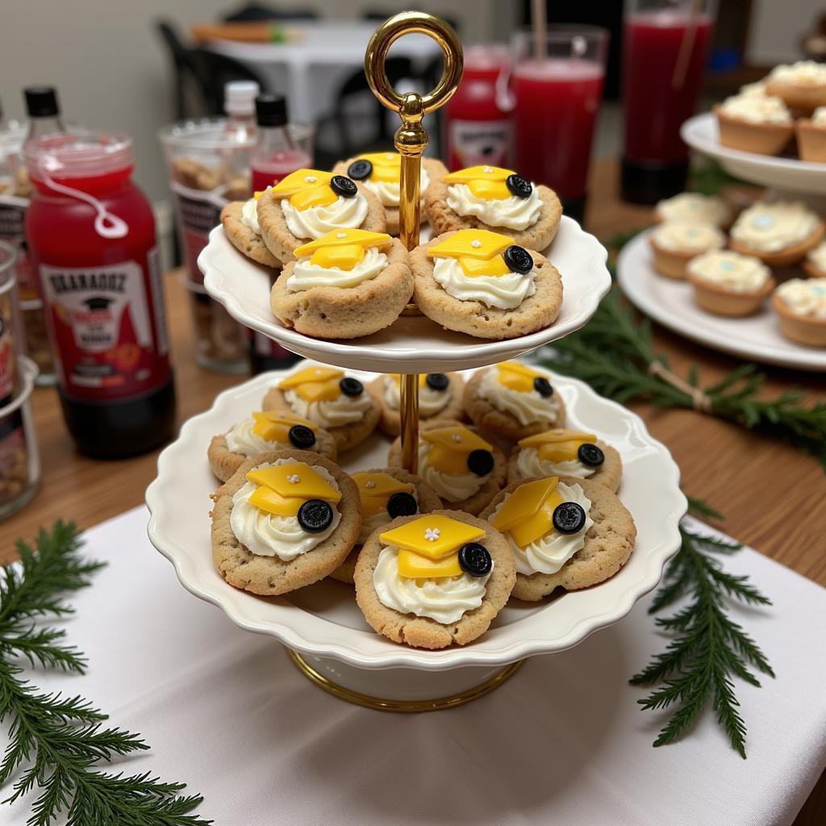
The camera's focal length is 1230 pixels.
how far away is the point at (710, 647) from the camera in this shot 58.6 cm.
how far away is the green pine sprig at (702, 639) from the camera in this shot 59.5 cm.
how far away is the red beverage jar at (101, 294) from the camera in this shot 68.8 cm.
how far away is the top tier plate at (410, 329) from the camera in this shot 54.0 cm.
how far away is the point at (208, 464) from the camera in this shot 60.8 cm.
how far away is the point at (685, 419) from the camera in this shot 80.4 cm.
